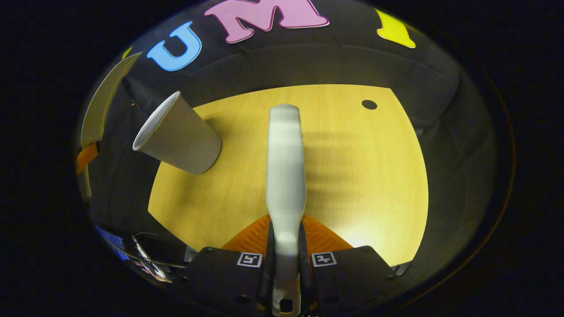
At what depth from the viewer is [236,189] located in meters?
0.303

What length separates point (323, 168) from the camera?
0.914ft

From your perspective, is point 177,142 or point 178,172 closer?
point 177,142

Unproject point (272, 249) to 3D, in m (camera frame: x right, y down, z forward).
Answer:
(-0.007, 0.065, 0.076)

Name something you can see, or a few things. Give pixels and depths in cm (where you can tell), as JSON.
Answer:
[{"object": "dustpan", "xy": [105, 107]}, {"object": "bin", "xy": [179, 138], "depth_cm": 22.6}, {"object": "small grey plastic broom", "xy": [285, 167], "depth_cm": 10.5}]

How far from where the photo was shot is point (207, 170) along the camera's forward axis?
1.139ft

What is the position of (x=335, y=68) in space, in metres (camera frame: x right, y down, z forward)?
(0.143, -0.290, 0.285)

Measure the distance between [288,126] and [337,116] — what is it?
26.2 centimetres

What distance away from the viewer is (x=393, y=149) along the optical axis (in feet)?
0.809

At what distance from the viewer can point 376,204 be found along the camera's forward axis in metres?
0.215

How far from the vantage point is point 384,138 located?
0.263m

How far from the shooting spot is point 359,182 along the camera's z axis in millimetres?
247

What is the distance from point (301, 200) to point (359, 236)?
0.667ft

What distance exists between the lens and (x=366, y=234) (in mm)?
196

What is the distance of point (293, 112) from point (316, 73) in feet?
1.039

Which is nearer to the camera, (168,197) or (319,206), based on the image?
(319,206)

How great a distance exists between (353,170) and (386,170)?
0.248 ft

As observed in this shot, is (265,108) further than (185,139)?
Yes
